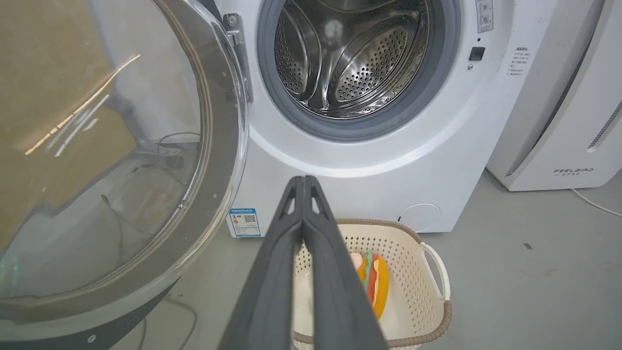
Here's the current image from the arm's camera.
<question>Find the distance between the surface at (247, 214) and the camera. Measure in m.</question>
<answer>It's about 0.600 m away.</answer>
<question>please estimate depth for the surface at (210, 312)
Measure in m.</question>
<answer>Looks like 0.531 m.</answer>
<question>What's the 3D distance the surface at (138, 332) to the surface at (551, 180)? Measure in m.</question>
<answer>Straight line: 1.256 m.</answer>
